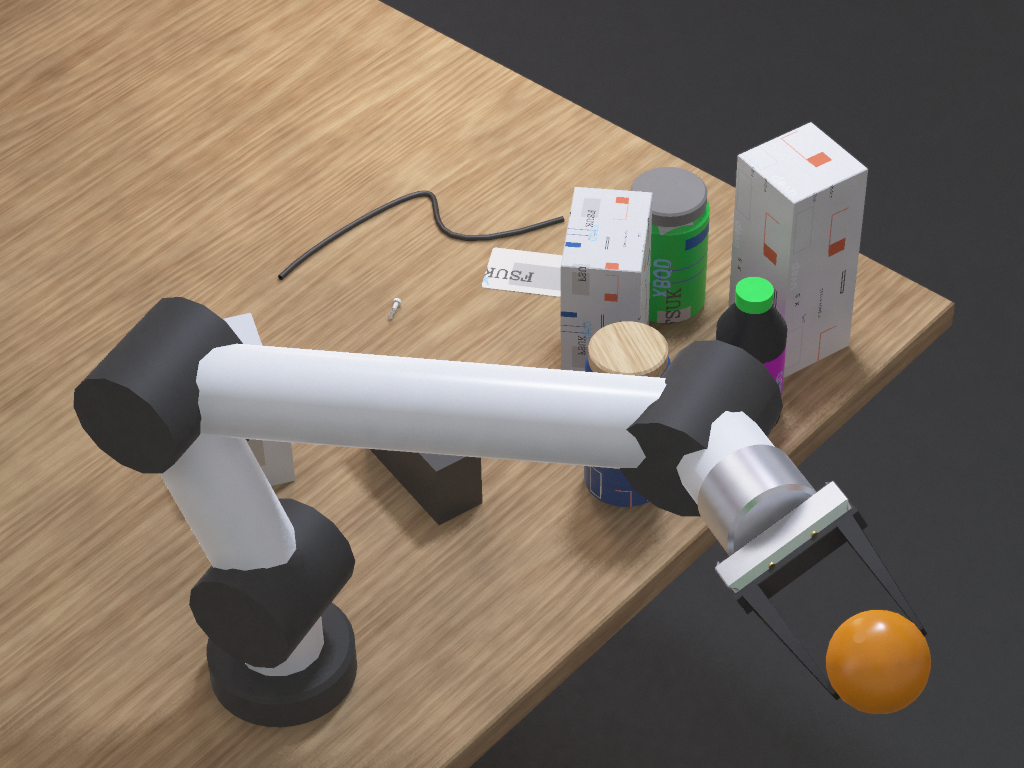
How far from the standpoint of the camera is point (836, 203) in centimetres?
200.5

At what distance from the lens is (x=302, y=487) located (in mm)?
2030

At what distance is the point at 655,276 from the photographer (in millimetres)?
2119

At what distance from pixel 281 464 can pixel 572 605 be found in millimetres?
269

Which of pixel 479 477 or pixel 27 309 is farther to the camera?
pixel 27 309

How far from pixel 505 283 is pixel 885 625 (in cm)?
76.2

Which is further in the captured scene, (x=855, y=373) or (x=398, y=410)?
(x=855, y=373)

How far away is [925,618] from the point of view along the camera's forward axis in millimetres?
2819

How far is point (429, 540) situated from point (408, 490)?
56mm

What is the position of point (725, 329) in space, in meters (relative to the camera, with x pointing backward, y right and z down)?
(-2.005, 0.172, -0.044)

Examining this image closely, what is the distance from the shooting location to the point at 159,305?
5.695ft

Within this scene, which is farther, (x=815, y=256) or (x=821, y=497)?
(x=815, y=256)

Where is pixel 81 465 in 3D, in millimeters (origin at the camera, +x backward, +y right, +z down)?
(-2052, -354, 67)

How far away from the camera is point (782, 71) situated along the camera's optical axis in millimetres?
3543

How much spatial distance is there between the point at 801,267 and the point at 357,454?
395mm

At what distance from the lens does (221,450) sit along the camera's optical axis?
173.1 cm

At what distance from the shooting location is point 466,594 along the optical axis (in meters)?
1.946
